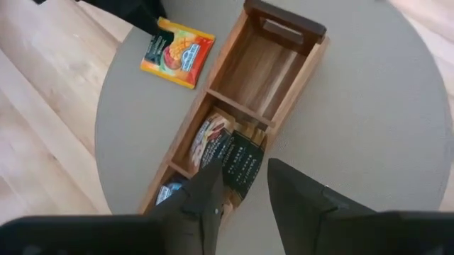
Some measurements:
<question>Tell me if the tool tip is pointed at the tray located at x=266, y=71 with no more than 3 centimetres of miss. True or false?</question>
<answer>False.</answer>
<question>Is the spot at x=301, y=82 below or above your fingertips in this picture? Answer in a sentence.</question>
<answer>In the picture, the spot at x=301, y=82 is above the fingertips.</answer>
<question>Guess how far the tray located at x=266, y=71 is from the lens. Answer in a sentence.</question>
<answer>The camera is 23.4 centimetres from the tray located at x=266, y=71.</answer>
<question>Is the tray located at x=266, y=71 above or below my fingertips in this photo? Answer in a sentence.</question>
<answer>In the photo, the tray located at x=266, y=71 is above the fingertips.</answer>
